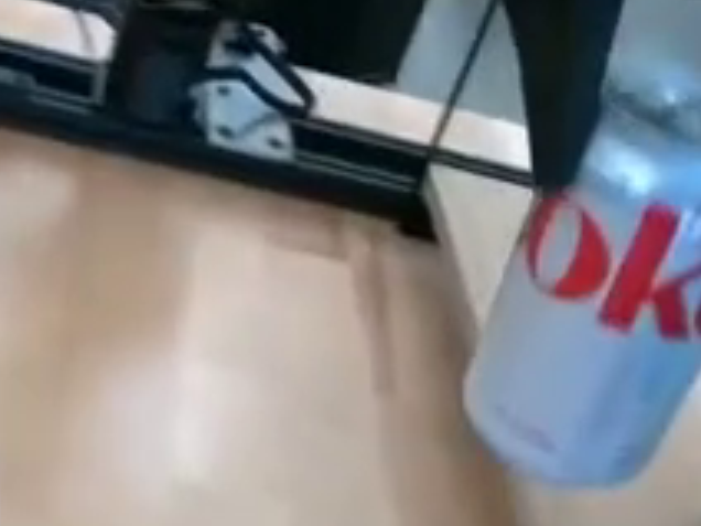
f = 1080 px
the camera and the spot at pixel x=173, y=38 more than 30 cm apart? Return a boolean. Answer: True
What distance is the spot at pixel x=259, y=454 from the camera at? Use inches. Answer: 17.5
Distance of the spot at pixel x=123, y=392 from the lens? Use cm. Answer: 44.8
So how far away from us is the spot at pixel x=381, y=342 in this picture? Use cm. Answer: 54.1
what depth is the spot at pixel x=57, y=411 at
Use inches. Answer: 16.7
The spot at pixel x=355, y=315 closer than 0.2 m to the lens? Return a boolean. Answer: False
